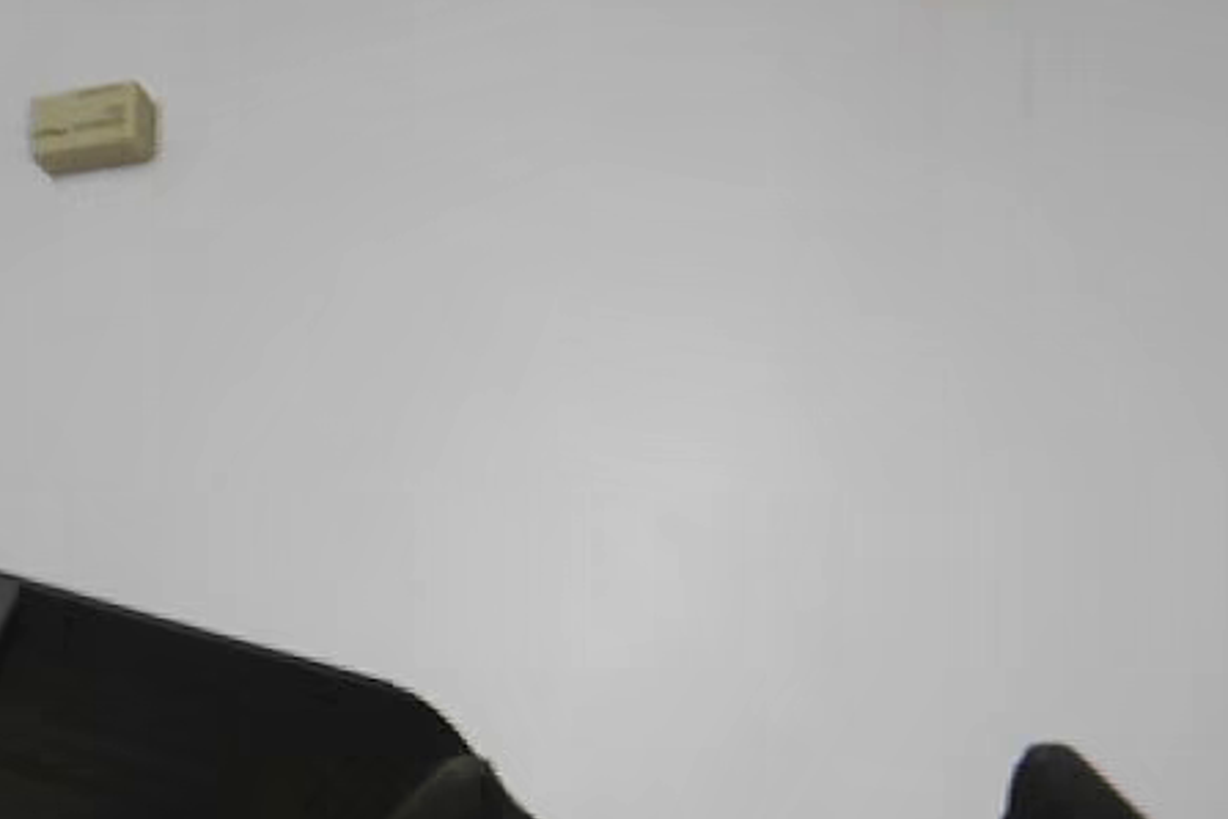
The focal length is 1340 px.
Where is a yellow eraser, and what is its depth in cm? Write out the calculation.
Location: (92, 127)
Opposite edges: (30, 138), (155, 119)
Size in the image = √((155 − 30)² + (138 − 119)²) = 126 px
True size ≈ 3.5 cm
Distance from the camera = focal length × true size ÷ size in the image = 1340 × 3.5 ÷ 126 = 37.2 cm
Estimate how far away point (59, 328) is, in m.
0.380
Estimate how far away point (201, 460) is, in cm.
36.3
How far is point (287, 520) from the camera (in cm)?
35.5
